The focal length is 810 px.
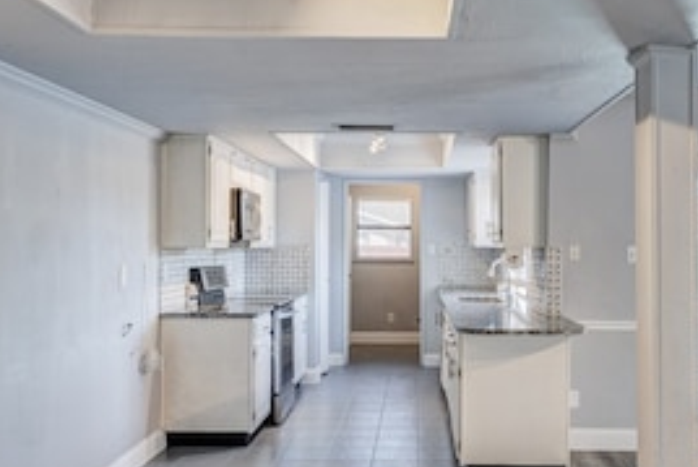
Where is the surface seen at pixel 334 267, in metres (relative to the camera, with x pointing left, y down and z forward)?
(0.13, 0.39, 9.42)

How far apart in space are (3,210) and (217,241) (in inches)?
93.1

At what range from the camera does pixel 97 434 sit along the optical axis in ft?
15.4

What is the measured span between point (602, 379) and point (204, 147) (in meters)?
3.19

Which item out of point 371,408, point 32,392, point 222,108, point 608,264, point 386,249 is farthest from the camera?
point 386,249

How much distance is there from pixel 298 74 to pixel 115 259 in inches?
77.8

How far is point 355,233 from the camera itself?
11.6 meters

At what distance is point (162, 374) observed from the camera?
228 inches

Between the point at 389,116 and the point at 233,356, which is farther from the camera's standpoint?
the point at 233,356

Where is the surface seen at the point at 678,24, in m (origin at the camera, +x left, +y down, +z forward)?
(-1.15, -0.73, 2.72)

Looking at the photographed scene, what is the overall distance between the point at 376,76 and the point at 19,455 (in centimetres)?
231

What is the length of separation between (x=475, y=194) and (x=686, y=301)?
5.15 metres

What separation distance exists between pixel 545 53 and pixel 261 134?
3.07m

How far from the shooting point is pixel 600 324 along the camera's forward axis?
217 inches

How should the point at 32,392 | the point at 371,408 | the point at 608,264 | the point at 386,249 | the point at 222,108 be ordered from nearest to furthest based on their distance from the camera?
the point at 32,392
the point at 222,108
the point at 608,264
the point at 371,408
the point at 386,249

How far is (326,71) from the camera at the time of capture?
353cm

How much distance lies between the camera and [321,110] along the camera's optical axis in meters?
4.62

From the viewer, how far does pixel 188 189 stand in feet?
18.9

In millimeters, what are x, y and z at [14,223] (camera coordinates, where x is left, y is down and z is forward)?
(1441, -47, 3734)

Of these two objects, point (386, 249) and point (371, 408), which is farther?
point (386, 249)

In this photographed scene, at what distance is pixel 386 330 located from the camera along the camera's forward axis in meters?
11.5

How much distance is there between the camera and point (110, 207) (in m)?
4.92

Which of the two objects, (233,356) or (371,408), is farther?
(371,408)
